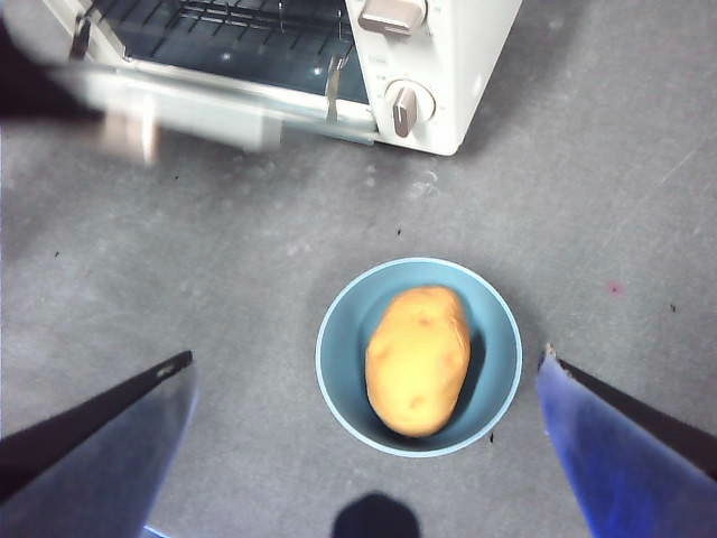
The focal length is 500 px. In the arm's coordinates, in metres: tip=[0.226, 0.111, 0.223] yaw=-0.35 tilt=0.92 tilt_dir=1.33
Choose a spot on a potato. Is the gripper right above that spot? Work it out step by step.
Potato: pixel (419, 360)
Where the gripper would land: (410, 485)
Error right in the picture: about 0.010 m
Error up in the picture: about 0.057 m
Picture right, in the arm's axes = (cos(yaw), sin(yaw)) = (cos(-0.35), sin(-0.35)) = (0.939, -0.343)
Picture up, in the arm's axes = (-sin(yaw), cos(yaw)) = (0.343, 0.939)
Move = error right * picture right + error up * picture up = 0.010 * (0.939, -0.343) + 0.057 * (0.343, 0.939) = (0.029, 0.050) m
Target = tip + move = (0.226, 0.111) + (0.029, 0.050) = (0.255, 0.161) m
Length of the move = sqrt(0.029^2 + 0.050^2) = 0.058 m
Lined up (within 0.02 m)? 0.058 >= 0.02, so no
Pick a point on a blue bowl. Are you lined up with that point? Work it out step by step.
Blue bowl: pixel (341, 371)
Where the gripper would land: (410, 485)
Error right in the picture: about -0.040 m
Error up in the picture: about 0.061 m
Picture right, in the arm's axes = (cos(yaw), sin(yaw)) = (cos(-0.35), sin(-0.35)) = (0.939, -0.343)
Picture up, in the arm's axes = (-sin(yaw), cos(yaw)) = (0.343, 0.939)
Move = error right * picture right + error up * picture up = -0.040 * (0.939, -0.343) + 0.061 * (0.343, 0.939) = (-0.017, 0.071) m
Target = tip + move = (0.226, 0.111) + (-0.017, 0.071) = (0.209, 0.182) m
Length of the move = sqrt((-0.017)^2 + 0.071^2) = 0.073 m
Lined up (within 0.02 m)? 0.073 >= 0.02, so no
